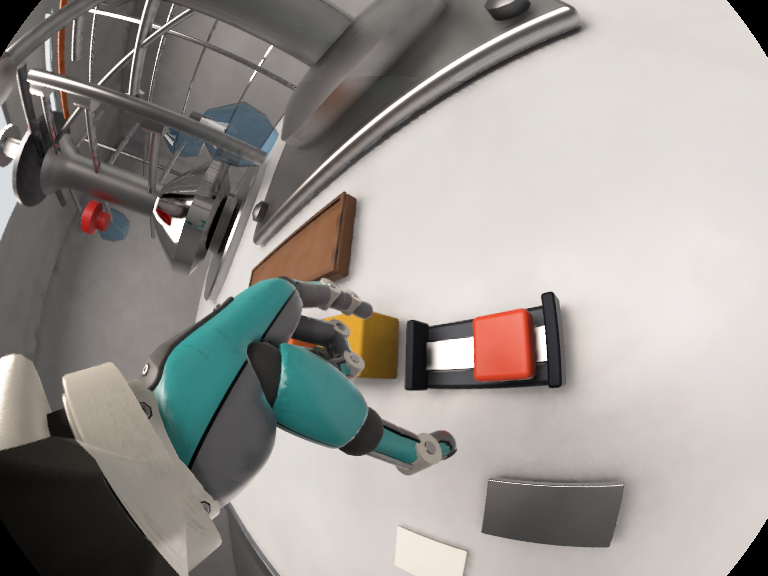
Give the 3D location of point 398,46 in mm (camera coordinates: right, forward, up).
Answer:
(25, 330, 412)

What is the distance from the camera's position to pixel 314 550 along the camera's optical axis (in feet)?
0.76

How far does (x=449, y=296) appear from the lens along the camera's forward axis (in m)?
0.21

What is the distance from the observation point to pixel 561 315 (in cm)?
14.2

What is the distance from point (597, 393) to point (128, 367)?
504.0 cm

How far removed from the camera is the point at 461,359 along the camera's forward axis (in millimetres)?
174

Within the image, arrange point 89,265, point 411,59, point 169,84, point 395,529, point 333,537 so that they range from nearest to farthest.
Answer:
point 395,529 → point 333,537 → point 411,59 → point 169,84 → point 89,265

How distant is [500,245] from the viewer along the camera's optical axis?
18.7 centimetres

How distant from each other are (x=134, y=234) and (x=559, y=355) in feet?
17.72

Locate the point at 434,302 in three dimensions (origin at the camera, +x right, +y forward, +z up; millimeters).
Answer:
(42, 220, -12)

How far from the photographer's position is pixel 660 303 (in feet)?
0.31

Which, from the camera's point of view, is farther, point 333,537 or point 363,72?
point 363,72

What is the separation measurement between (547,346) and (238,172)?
5.70 meters

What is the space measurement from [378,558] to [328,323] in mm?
257

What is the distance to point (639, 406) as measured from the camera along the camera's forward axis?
0.09 meters

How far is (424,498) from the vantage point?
16.7 cm

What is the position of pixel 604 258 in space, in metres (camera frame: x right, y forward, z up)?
(0.136, 0.127, 0.018)

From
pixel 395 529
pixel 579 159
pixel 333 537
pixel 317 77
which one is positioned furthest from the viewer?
pixel 317 77

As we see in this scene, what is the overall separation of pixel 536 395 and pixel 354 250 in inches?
10.18

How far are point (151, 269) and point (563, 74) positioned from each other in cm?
517.0

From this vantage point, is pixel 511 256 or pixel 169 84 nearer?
pixel 511 256

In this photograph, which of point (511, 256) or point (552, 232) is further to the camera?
point (511, 256)

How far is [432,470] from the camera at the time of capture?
0.564 ft
